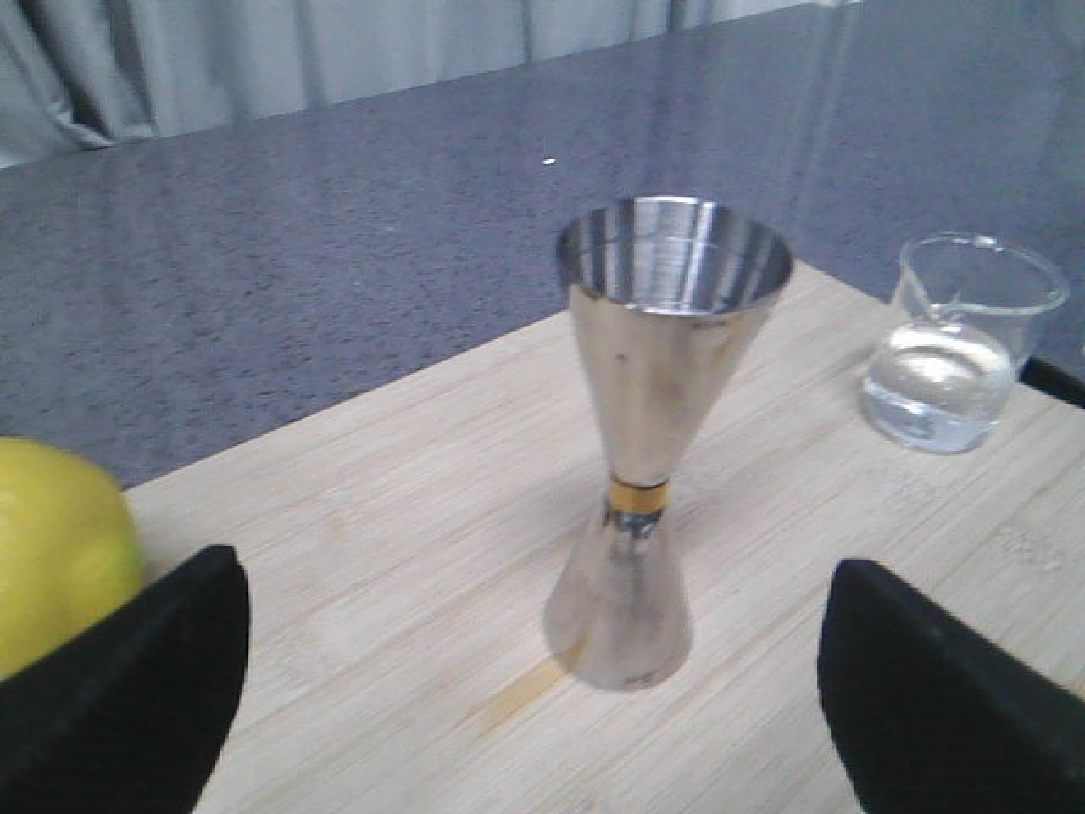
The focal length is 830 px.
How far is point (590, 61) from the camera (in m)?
0.692
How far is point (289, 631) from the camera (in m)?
0.224
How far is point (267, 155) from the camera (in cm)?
52.4
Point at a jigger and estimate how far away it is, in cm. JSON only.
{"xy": [672, 280], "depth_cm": 18.8}
